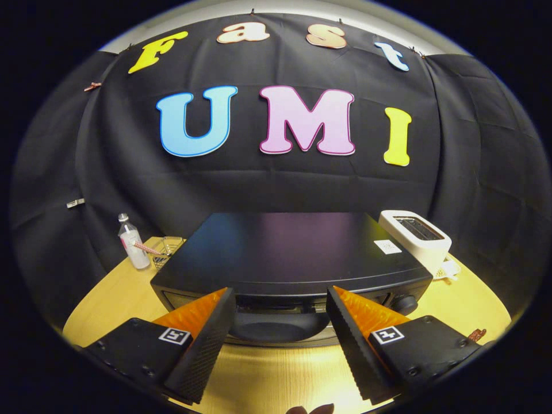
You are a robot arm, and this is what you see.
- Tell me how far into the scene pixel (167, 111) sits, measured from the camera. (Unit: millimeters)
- It's roughly 529 mm from the lens.
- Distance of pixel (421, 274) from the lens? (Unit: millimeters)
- It's roughly 156 mm from the lens.
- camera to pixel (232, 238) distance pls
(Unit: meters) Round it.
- Somewhere near 0.25 m.
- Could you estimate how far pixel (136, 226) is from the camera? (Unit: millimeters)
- Estimated at 608 mm.
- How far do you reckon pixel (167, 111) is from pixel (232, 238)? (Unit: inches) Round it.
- Estimated: 25 in.
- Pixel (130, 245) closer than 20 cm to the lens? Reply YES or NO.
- NO
